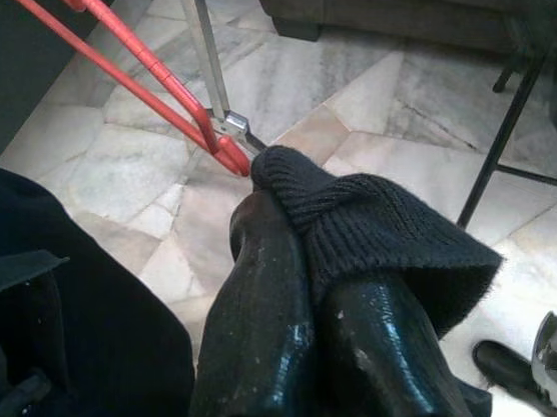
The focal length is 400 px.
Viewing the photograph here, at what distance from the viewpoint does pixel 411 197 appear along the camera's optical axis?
72 millimetres

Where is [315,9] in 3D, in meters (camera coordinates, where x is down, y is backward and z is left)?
(-0.440, -0.864, -0.080)

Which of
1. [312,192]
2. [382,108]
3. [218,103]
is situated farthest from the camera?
[382,108]

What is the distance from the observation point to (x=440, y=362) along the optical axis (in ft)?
0.20

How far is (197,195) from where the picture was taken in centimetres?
98.1

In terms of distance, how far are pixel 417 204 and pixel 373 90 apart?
91.4 centimetres

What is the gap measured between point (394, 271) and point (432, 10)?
2.994 feet

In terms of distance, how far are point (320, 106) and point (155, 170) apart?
0.45 metres

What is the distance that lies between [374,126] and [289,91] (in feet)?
0.72

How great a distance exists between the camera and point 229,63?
3.273 feet

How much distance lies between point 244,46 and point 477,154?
0.62 metres

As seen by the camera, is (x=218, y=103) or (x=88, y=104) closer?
(x=218, y=103)

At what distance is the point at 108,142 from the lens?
1.07 meters

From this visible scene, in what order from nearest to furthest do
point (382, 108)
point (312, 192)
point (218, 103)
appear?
1. point (312, 192)
2. point (218, 103)
3. point (382, 108)

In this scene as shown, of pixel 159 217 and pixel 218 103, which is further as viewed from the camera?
pixel 159 217

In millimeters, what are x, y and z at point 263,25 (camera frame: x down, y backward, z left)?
(-486, -1038, 40)

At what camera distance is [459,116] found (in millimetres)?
894

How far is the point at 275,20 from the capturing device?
3.070 ft

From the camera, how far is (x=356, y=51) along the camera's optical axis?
3.190 feet

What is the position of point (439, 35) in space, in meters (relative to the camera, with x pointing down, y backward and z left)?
(-0.381, -0.865, -0.353)

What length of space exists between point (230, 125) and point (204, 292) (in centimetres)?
40.0

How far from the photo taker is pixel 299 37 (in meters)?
0.97
